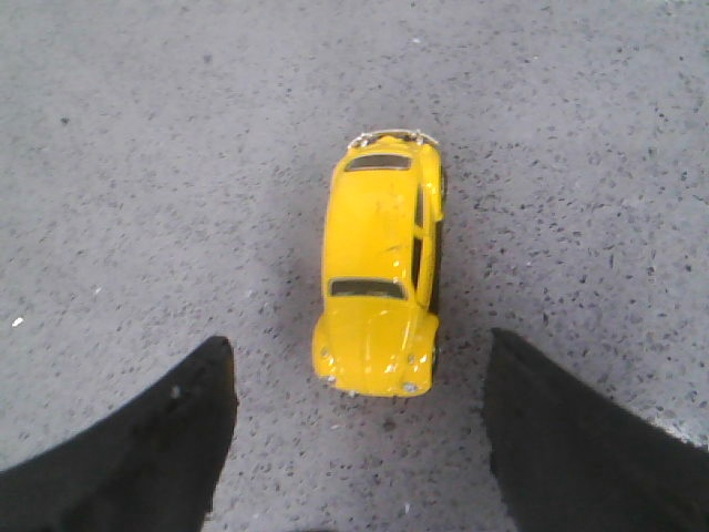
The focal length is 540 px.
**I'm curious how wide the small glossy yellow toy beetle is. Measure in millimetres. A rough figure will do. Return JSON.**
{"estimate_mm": 45}

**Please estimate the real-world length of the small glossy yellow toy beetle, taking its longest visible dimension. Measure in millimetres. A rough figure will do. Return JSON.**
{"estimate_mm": 111}

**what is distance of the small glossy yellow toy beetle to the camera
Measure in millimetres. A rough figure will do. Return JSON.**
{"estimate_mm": 199}

